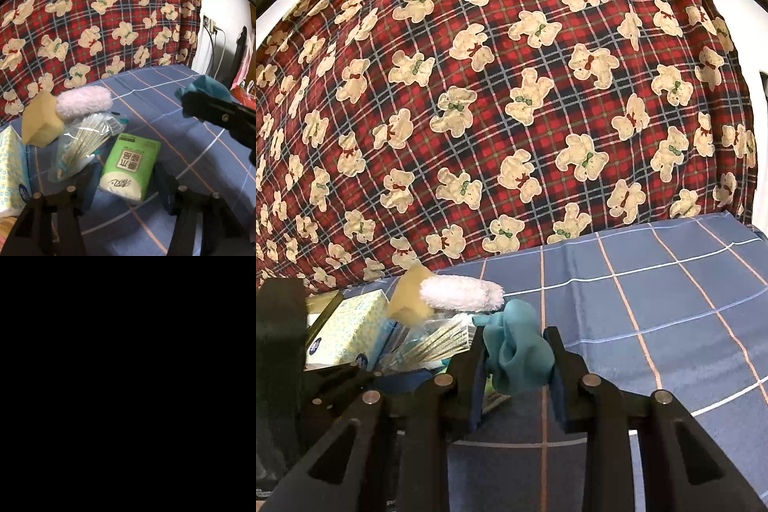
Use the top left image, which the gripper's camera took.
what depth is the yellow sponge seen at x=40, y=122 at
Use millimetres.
117 mm
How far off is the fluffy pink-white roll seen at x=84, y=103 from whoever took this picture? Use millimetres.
132 mm
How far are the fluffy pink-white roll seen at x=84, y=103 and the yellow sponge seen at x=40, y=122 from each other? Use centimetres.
5.9 cm
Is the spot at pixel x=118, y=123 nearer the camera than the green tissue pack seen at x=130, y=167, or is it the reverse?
The green tissue pack seen at x=130, y=167
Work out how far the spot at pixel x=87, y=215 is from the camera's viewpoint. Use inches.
3.8 in
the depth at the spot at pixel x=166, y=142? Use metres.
0.165 m
